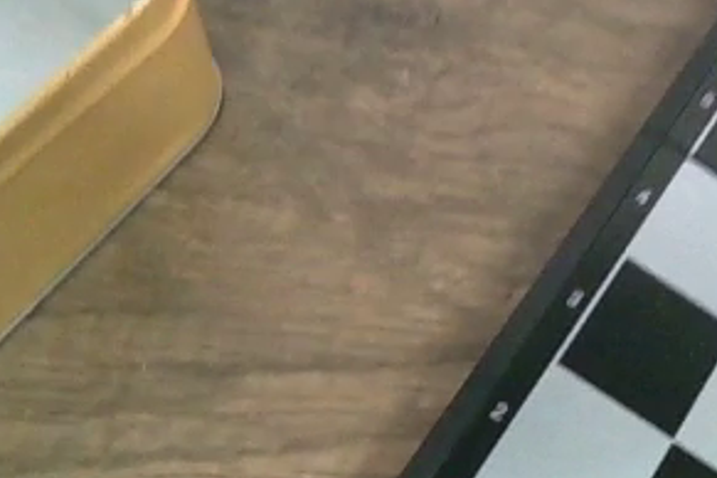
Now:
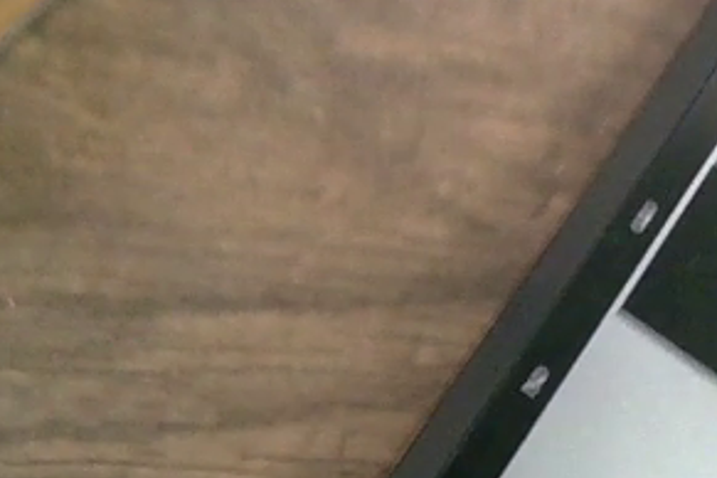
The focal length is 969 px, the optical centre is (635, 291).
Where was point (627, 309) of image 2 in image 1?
[563, 362]
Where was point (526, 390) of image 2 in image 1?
[492, 417]
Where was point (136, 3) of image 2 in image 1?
[229, 166]
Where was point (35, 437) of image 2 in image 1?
[158, 458]
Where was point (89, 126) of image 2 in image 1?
[197, 249]
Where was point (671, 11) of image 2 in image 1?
[600, 156]
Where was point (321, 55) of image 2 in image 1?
[353, 196]
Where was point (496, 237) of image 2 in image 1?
[475, 318]
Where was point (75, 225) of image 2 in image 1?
[186, 315]
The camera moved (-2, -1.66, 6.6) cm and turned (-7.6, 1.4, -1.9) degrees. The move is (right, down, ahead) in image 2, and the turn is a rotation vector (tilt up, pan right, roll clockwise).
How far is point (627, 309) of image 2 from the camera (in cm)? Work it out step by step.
Same point in image 1: (563, 362)
Lens distortion: small
With the camera's turn undone = (563, 362) rotated by (7.6, -1.4, 1.9) degrees = (539, 230)
Disparity in x = 539 - 627 = -88 px
Pixels from centre = 539 - 635 = -96 px
Depth = (focal length × move right - pixels from centre × move ahead) / disparity = (969 × (-2) - (-96) × 6.6) / (-88) = (-1938 - (-633.6)) / (-88) = -1304.4 / (-88) = 14.8 cm
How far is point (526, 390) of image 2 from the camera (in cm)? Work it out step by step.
Same point in image 1: (492, 417)
Lens distortion: small
With the camera's turn undone = (492, 417) rotated by (7.6, -1.4, 1.9) degrees = (467, 283)
Disparity in y = 283 - 390 = -107 px
Pixels from centre = 283 - 291 = -8 px
Depth = (focal length × move down - pixels from centre × move ahead) / disparity = (969 × (-1.66) - (-8) × 6.6) / (-107) = (-1608.54 - (-52.8)) / (-107) = -1555.74 / (-107) = 14.5 cm
